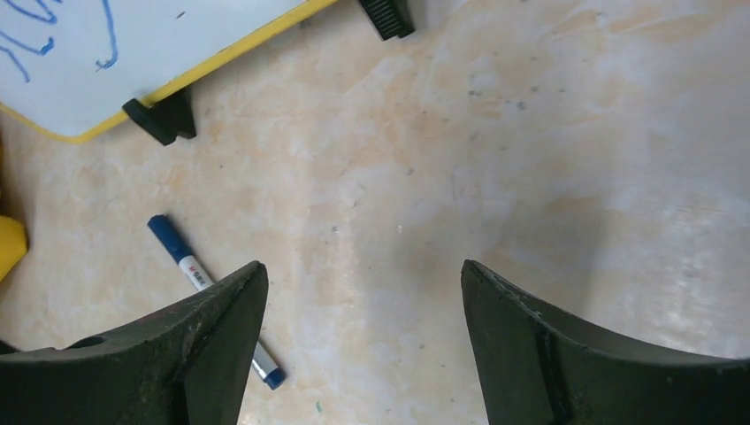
How far do I shift left or right to line up with the blue marker cap at (x=160, y=225), in centimetres? Roughly is fine. Left: 14cm.
how far is the hand from the whiteboard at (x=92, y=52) at the finger tips
In centimetres, please. Roughly is fine. Roughly 19cm.
What advance is still needed to bring the fingertips level with the blue marker cap at (x=160, y=225), in centimetres? Roughly is fine. Roughly 8cm.
